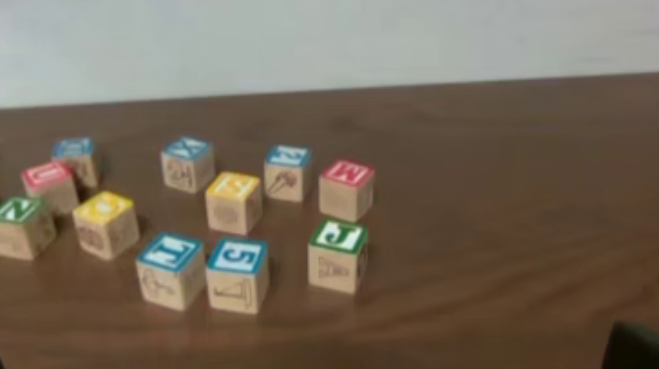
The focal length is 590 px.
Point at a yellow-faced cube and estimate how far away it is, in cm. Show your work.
Pixel: (104, 216)
Opposite edges: (98, 193), (116, 256)
Size in pixels = √((116 - 98)² + (256 - 193)²) = 66 px
Actual size ≈ 4.4 cm
Distance from the camera = focal length · actual size / size in pixels = 590 · 4.4 / 66 = 39.3 cm
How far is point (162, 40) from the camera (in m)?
0.581
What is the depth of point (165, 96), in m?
0.613
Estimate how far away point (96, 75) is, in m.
0.595
